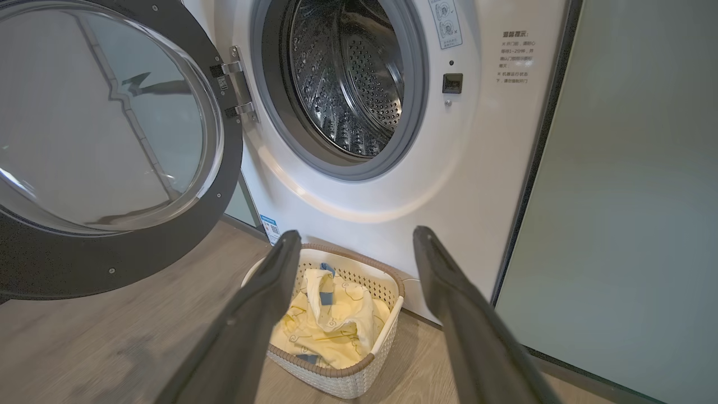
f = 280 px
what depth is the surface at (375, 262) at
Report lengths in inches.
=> 21.2
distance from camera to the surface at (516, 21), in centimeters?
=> 23.2
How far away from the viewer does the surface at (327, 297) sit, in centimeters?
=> 52.6
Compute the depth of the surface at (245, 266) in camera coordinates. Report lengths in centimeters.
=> 79.8
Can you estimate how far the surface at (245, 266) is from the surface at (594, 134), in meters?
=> 0.815
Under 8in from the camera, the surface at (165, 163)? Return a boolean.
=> False
